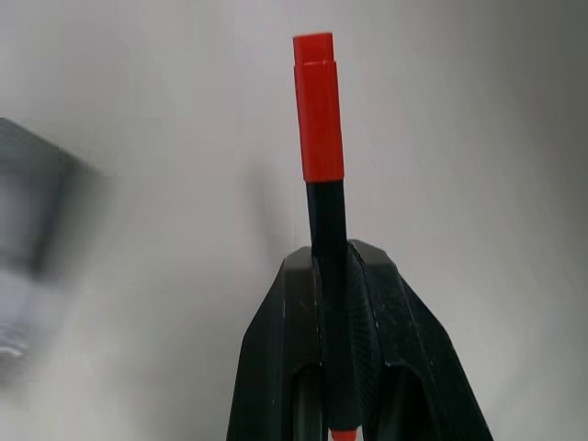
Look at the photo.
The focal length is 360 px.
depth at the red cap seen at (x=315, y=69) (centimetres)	7.8
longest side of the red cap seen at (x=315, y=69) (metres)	0.032
